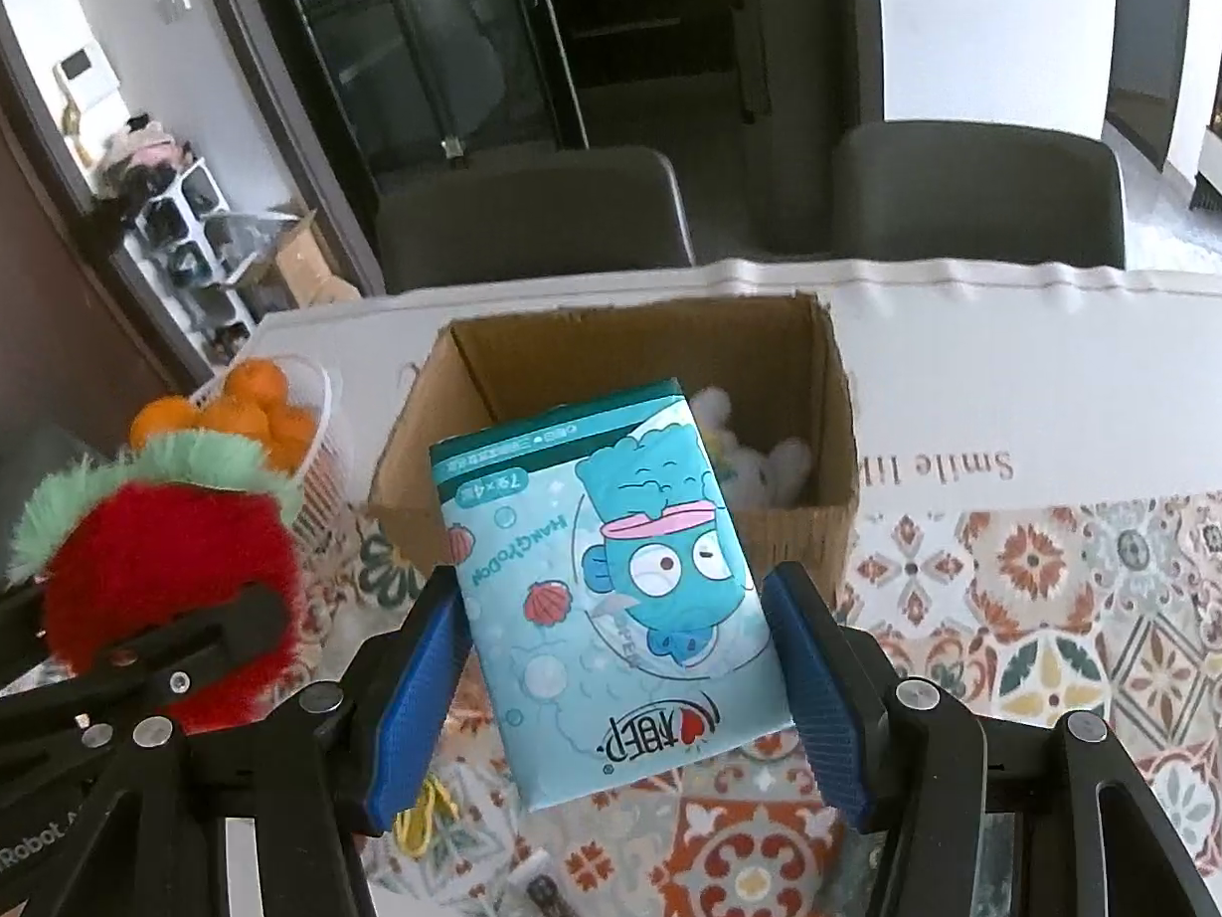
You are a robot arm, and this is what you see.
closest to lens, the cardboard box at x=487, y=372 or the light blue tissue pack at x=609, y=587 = The light blue tissue pack
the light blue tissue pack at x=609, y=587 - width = 5 centimeters
